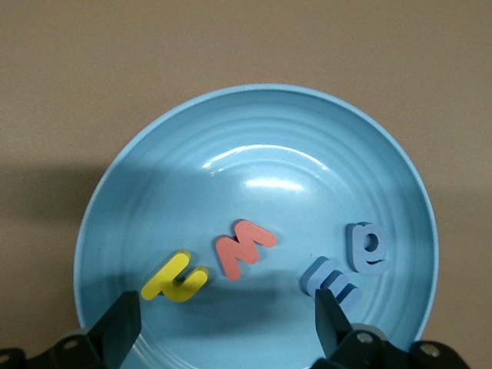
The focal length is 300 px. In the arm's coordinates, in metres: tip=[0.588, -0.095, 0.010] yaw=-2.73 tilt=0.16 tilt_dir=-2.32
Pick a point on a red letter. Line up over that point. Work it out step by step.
Red letter: at (244, 247)
Spot straight below the gripper: (226, 286)
Error right in the picture ≈ 0.009 m
Error up in the picture ≈ 0.024 m
Picture right, in the arm's axes = (cos(yaw), sin(yaw)) = (cos(-2.73), sin(-2.73)) = (-0.916, -0.400)
Picture up, in the arm's axes = (-sin(yaw), cos(yaw)) = (0.400, -0.916)
Move = error right × picture right + error up × picture up = 0.009 × (-0.916, -0.400) + 0.024 × (0.400, -0.916) = (0.001, -0.026) m
New position = tip + move = (0.588, -0.095) + (0.001, -0.026) = (0.589, -0.121) m
Length of the move = √(0.001² + (-0.026)²) = 0.026 m
Lined up before moving (within 0.02 m)? 0.026 ≥ 0.02, so no
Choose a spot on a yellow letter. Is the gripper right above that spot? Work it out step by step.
Yellow letter: at (164, 278)
Spot straight below the gripper: (226, 286)
Error right in the picture ≈ -0.034 m
Error up in the picture ≈ 0.009 m
Picture right, in the arm's axes = (cos(yaw), sin(yaw)) = (cos(-2.73), sin(-2.73)) = (-0.916, -0.400)
Picture up, in the arm's axes = (-sin(yaw), cos(yaw)) = (0.400, -0.916)
Move = error right × picture right + error up × picture up = -0.034 × (-0.916, -0.400) + 0.009 × (0.400, -0.916) = (0.035, 0.005) m
New position = tip + move = (0.588, -0.095) + (0.035, 0.005) = (0.623, -0.090) m
Length of the move = √(0.035² + 0.005²) = 0.035 m
Lined up (within 0.02 m)? 0.035 ≥ 0.02, so no
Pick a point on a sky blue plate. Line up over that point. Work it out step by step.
Sky blue plate: at (254, 138)
Spot straight below the gripper: (226, 286)
Error right in the picture ≈ 0.017 m
Error up in the picture ≈ 0.086 m
Picture right, in the arm's axes = (cos(yaw), sin(yaw)) = (cos(-2.73), sin(-2.73)) = (-0.916, -0.400)
Picture up, in the arm's axes = (-sin(yaw), cos(yaw)) = (0.400, -0.916)
Move = error right × picture right + error up × picture up = 0.017 × (-0.916, -0.400) + 0.086 × (0.400, -0.916) = (0.019, -0.086) m
New position = tip + move = (0.588, -0.095) + (0.019, -0.086) = (0.607, -0.181) m
Length of the move = √(0.019² + (-0.086)²) = 0.088 m
Lined up before moving (within 0.02 m)? 0.088 ≥ 0.02, so no
